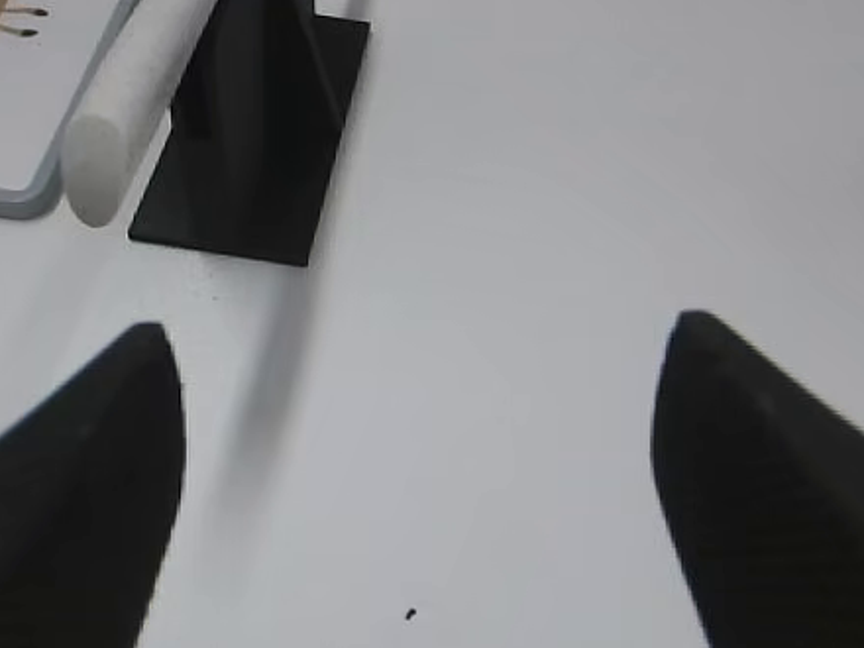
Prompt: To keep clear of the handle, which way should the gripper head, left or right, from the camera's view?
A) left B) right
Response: B

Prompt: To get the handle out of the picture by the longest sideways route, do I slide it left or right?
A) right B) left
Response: A

